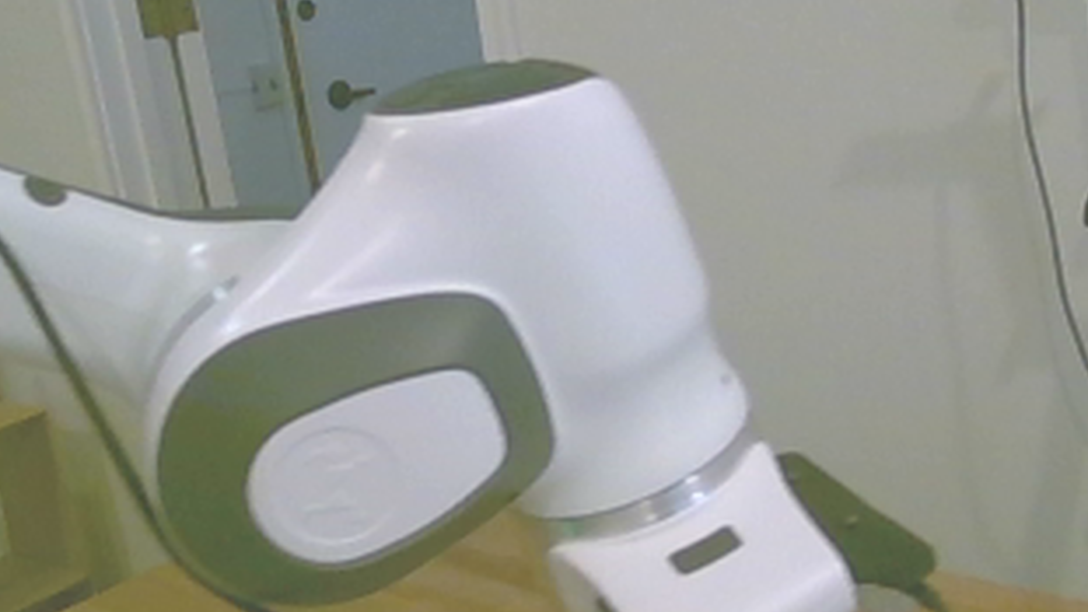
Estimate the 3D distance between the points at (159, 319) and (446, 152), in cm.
13.9
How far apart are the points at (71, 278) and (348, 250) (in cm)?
12.8
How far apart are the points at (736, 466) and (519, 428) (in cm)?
8.0
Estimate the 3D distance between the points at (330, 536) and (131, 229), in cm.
15.5
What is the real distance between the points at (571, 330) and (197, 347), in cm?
10.5
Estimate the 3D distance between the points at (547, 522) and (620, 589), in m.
0.034
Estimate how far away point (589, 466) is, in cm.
41.3
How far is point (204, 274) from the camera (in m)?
0.451
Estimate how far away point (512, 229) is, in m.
0.386
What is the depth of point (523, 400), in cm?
38.4
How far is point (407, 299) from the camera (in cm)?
37.8
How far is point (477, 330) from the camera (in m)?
0.377
